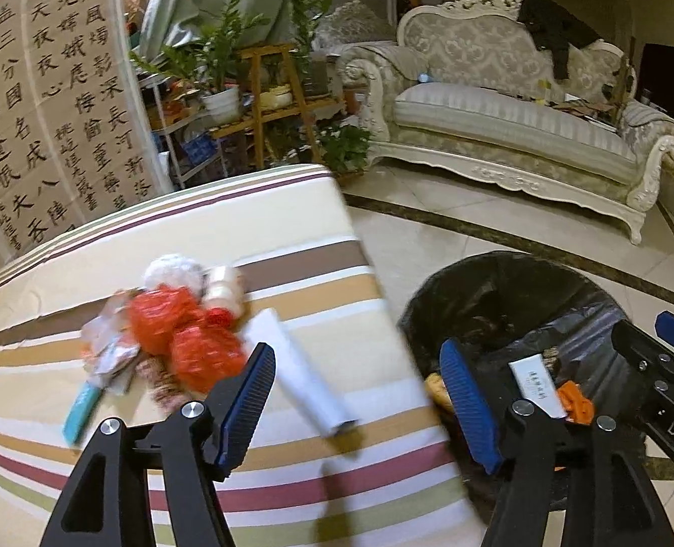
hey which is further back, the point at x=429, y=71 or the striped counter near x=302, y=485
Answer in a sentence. Of the point at x=429, y=71 and the striped counter near x=302, y=485, the one farther from the camera is the point at x=429, y=71.
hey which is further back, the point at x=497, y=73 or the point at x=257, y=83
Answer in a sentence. Of the point at x=497, y=73 and the point at x=257, y=83, the one farther from the camera is the point at x=497, y=73.
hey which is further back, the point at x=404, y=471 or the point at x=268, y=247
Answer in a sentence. Of the point at x=404, y=471 and the point at x=268, y=247, the one farther from the camera is the point at x=268, y=247.
